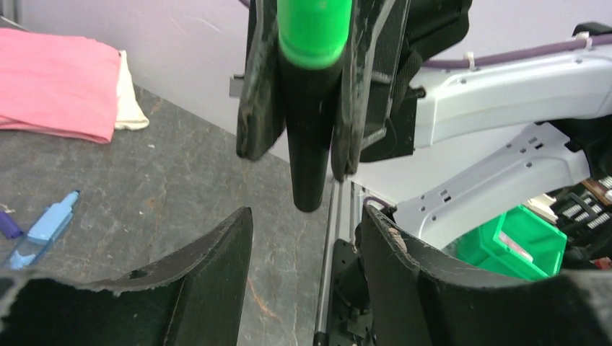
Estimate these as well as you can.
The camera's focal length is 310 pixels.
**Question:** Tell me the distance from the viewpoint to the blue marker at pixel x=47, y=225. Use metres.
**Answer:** That's 0.325 metres.

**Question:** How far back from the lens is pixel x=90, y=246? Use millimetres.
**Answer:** Estimated at 343 millimetres.

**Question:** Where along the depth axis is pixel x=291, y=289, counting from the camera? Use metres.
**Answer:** It's roughly 0.428 metres from the lens.

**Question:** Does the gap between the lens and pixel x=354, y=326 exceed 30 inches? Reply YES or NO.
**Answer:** NO

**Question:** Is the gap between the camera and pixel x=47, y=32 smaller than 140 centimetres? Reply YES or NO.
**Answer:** YES

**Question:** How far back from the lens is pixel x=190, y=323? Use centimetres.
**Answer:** Roughly 6.9 centimetres from the viewpoint.

